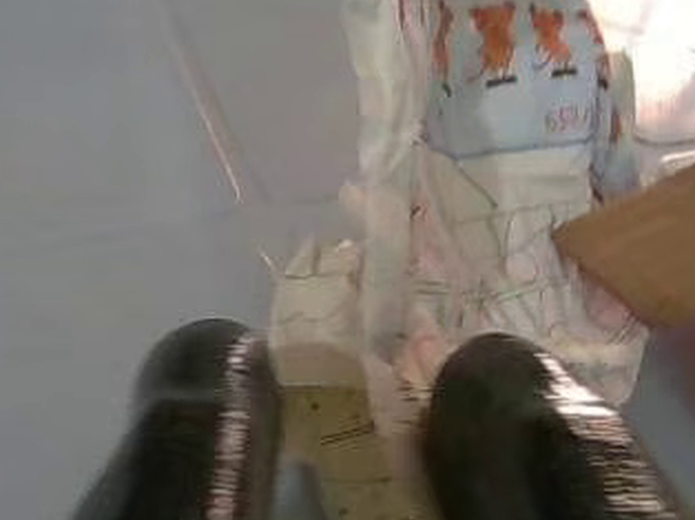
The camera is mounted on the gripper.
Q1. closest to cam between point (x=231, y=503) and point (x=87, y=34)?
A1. point (x=231, y=503)

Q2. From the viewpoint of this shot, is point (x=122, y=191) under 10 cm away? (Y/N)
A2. N

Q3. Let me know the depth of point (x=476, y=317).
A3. ~14.4 cm

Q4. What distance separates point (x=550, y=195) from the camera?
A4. ~16.6 cm

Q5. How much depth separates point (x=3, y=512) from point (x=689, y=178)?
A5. ~6.5 cm

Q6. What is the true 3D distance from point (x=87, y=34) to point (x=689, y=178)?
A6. ~15.4 cm

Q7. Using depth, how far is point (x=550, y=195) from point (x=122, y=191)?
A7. ~8.8 cm

